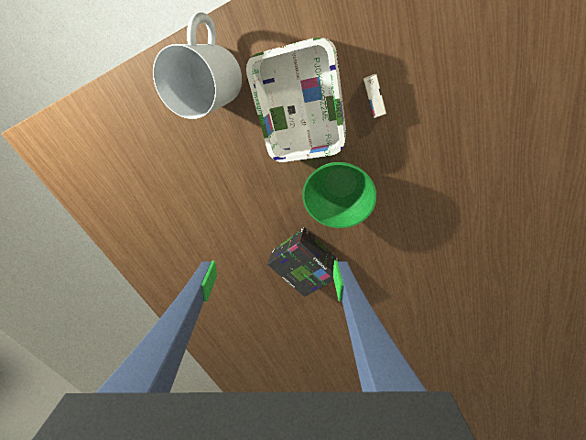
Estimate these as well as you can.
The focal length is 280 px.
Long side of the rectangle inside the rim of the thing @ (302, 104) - 132 mm
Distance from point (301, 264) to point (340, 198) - 145 mm
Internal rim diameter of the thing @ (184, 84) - 81 mm
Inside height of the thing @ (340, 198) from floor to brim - 52 mm
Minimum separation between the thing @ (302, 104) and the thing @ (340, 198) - 11 mm
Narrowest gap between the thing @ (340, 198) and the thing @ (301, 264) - 63 mm
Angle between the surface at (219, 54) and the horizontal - 89°
